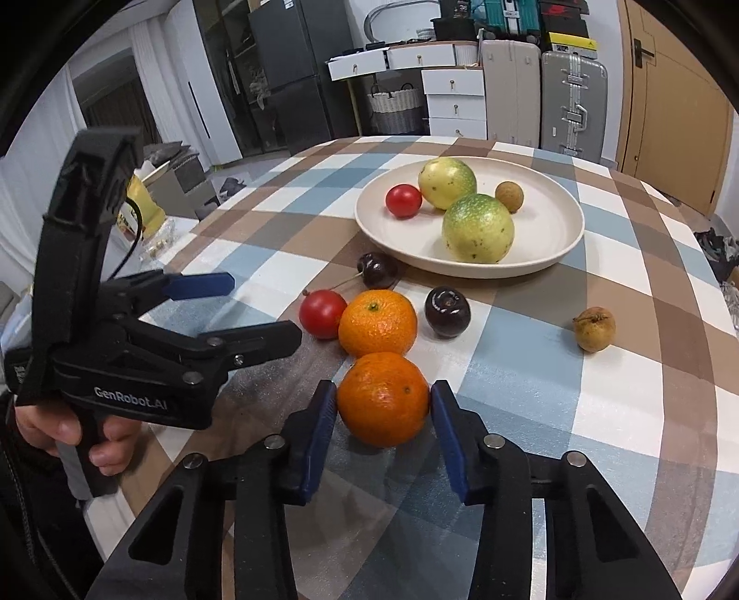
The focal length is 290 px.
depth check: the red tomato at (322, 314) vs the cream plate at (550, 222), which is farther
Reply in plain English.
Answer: That's the cream plate.
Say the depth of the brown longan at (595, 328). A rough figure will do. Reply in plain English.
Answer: Maybe 12 cm.
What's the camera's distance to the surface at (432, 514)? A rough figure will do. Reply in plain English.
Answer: The camera is 10 cm from the surface at (432, 514).
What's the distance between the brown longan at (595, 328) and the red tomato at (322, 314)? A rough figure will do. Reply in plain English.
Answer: That's roughly 15 cm.
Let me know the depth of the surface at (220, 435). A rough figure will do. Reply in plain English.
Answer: Approximately 14 cm.
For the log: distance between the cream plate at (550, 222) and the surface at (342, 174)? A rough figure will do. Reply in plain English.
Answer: Just about 28 cm.
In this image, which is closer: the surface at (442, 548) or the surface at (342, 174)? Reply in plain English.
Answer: The surface at (442, 548), it seems.
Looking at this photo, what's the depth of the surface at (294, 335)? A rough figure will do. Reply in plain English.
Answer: 14 cm from the camera.
